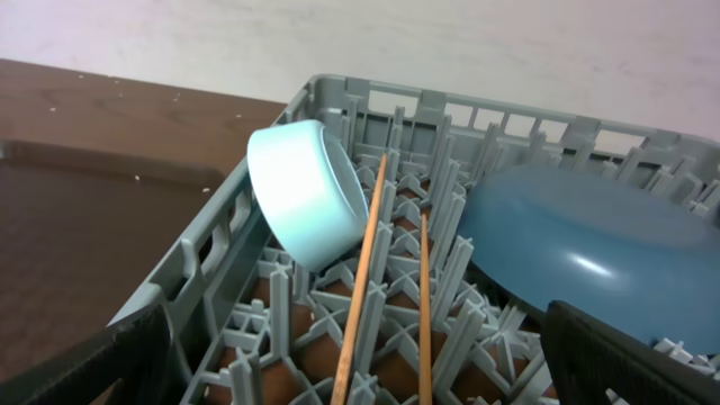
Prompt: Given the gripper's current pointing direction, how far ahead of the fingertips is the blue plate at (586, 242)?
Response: About 121 millimeters

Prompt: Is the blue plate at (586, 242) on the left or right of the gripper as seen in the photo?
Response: Right

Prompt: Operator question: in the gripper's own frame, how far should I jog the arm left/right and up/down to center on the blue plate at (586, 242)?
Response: 140 millimeters to the right; 45 millimeters down

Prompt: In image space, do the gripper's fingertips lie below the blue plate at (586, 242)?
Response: Yes

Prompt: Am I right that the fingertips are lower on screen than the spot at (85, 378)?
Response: No

